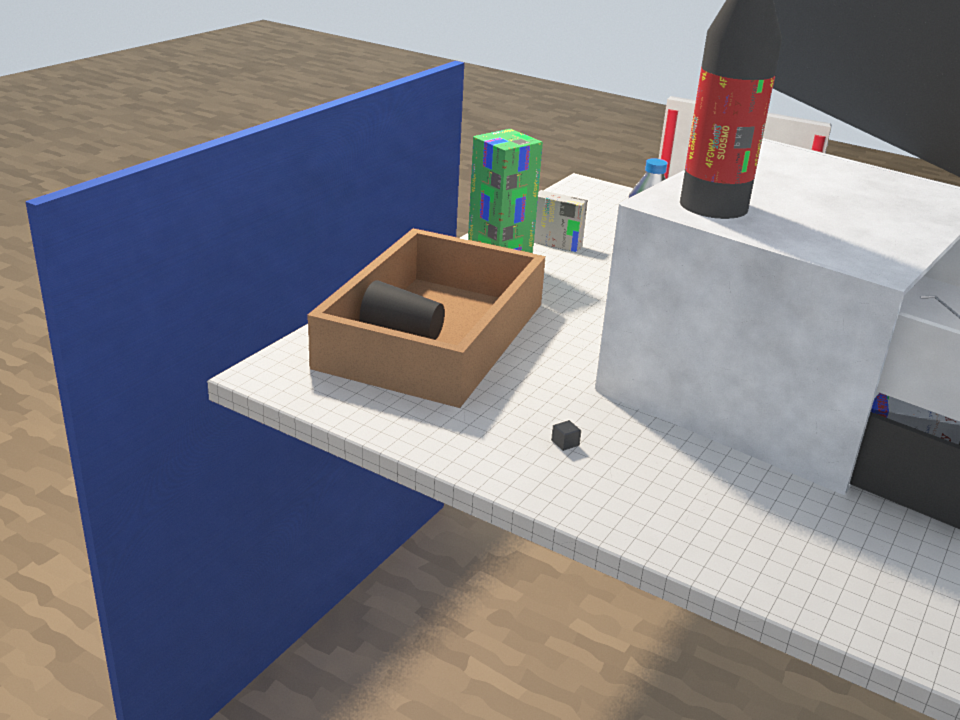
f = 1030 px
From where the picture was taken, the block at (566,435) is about 1.12 metres away.
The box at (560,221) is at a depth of 1.60 metres.
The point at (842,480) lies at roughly 1.09 metres from the camera.
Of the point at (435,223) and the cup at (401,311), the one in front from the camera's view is the cup at (401,311).
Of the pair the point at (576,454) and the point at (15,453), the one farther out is the point at (15,453).
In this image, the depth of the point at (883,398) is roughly 1.13 metres.
